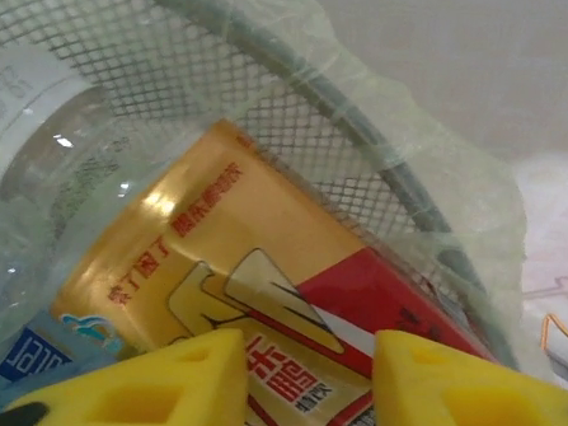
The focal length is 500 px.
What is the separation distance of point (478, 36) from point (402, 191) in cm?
23.3

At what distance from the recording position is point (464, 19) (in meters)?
0.312

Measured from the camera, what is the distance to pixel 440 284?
0.148 meters

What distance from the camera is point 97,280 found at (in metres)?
0.100

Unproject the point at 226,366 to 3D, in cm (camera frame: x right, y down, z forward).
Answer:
(-0.9, 2.4, 7.8)

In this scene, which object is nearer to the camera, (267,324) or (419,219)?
(267,324)

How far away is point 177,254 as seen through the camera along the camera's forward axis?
100 millimetres

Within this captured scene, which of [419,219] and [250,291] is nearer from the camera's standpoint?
[250,291]

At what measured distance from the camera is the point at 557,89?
338 millimetres

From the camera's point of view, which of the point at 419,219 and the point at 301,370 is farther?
the point at 419,219

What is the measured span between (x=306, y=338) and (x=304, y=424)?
0.018 metres

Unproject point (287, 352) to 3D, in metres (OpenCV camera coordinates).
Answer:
(0.001, 0.028, 0.101)

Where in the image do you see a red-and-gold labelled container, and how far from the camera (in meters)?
[284, 318], 0.101 meters

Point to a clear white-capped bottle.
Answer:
[17, 120]

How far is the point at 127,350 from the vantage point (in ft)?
0.339

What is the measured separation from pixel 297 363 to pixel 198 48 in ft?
0.260

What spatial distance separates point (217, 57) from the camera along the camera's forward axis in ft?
0.415

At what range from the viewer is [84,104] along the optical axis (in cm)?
12.4

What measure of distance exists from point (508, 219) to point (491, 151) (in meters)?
0.080
